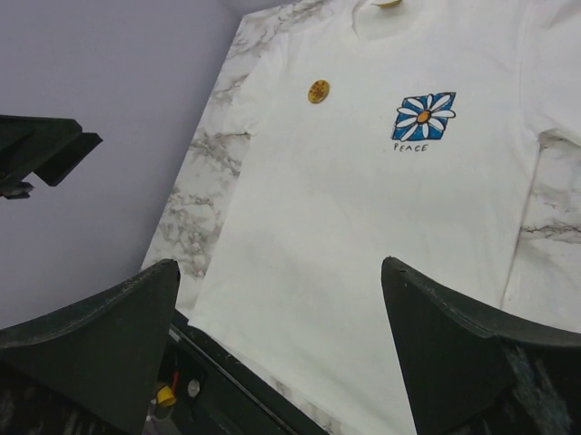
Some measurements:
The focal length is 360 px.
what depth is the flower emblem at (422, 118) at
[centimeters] Roughly 49.4 centimeters.
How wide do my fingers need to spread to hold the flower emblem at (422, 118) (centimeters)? Roughly 8.2 centimeters.
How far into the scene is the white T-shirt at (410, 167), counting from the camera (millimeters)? Roughly 483 millimeters.
